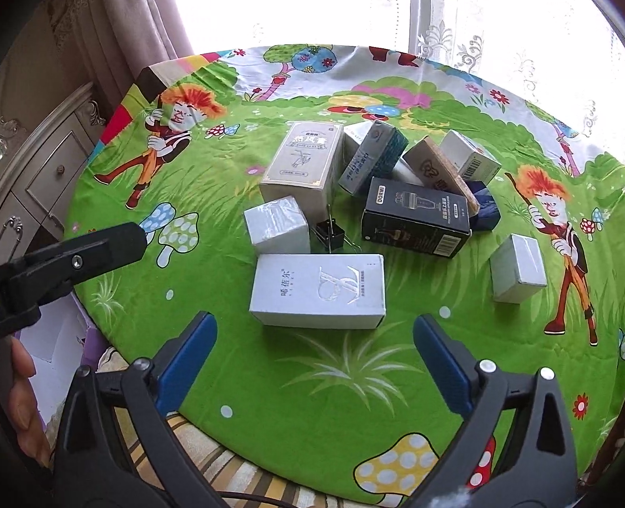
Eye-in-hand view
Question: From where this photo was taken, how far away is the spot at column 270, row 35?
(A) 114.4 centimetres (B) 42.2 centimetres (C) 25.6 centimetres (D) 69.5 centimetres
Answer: (B) 42.2 centimetres

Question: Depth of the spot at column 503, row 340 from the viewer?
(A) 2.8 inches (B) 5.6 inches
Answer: (B) 5.6 inches

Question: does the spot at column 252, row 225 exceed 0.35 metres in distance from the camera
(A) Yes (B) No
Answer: (B) No

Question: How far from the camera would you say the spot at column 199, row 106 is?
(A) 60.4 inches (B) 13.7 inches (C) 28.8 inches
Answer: (B) 13.7 inches

